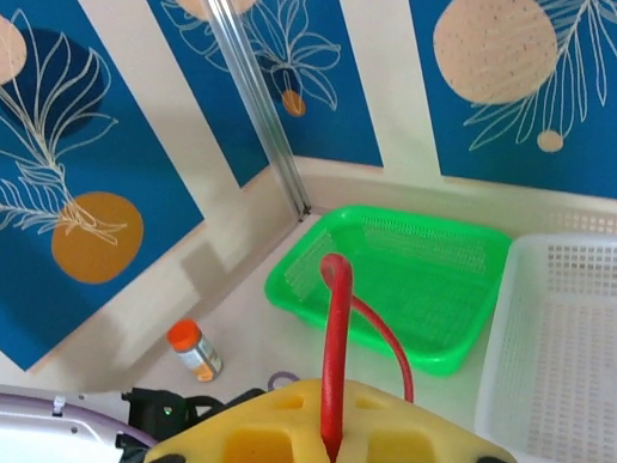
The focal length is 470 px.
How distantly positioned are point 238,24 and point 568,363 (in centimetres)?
80.5

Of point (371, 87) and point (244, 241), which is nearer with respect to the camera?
point (371, 87)

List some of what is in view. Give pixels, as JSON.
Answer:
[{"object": "red cable", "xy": [333, 342]}]

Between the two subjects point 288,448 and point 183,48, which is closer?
point 288,448

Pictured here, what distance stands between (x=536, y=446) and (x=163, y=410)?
17.07 inches

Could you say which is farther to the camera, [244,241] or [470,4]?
[244,241]

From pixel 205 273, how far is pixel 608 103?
30.84 inches

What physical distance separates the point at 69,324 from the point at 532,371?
745 mm

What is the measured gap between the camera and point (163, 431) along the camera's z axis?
1.448 feet

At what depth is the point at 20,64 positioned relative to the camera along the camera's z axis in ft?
2.287

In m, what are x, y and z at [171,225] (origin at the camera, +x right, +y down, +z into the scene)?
(-0.267, -0.012, 0.929)

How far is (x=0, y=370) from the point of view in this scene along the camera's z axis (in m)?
0.760

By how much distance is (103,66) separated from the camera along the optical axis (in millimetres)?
778

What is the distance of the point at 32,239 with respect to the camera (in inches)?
29.68

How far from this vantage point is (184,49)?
0.874 metres

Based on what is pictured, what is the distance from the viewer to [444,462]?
62 mm

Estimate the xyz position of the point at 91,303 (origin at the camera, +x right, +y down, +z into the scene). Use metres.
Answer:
(-0.385, 0.127, 0.843)

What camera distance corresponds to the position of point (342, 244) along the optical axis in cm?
92.0
